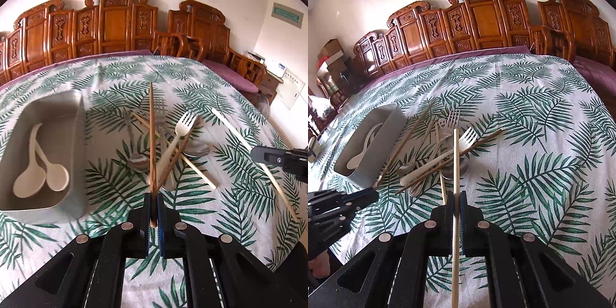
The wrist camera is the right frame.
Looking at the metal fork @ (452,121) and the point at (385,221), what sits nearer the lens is the point at (385,221).
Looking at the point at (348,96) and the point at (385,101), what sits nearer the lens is the point at (385,101).
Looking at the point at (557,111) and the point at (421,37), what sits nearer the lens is the point at (557,111).
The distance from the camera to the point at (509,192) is 18.3 cm.
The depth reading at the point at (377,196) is 17.6 cm.
